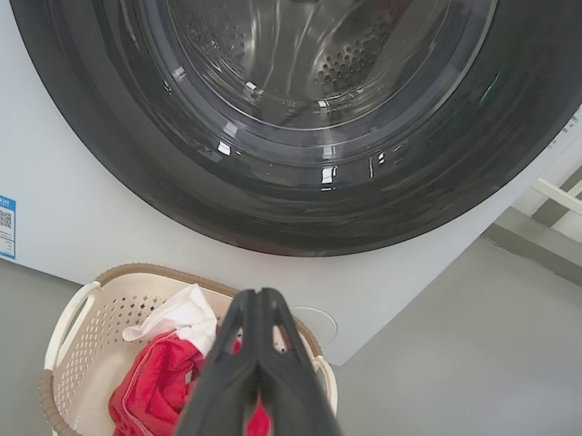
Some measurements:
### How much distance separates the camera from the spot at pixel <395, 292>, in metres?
0.512

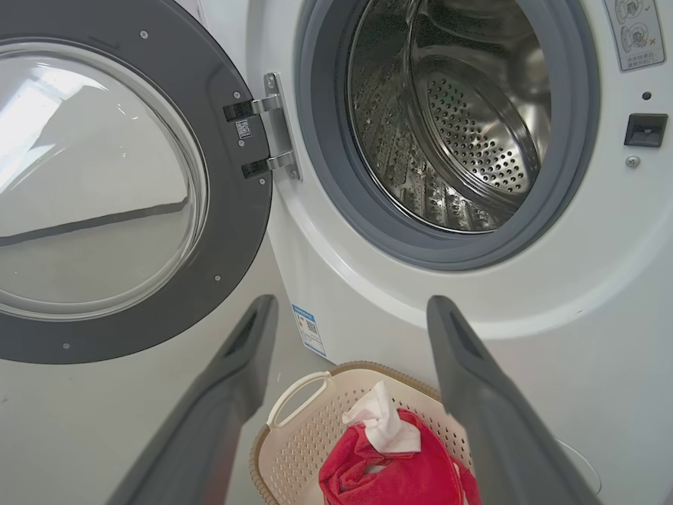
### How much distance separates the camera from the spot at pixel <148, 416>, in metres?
0.714

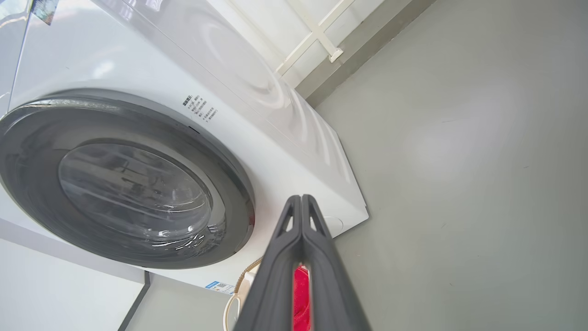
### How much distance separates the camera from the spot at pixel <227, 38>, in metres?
0.525

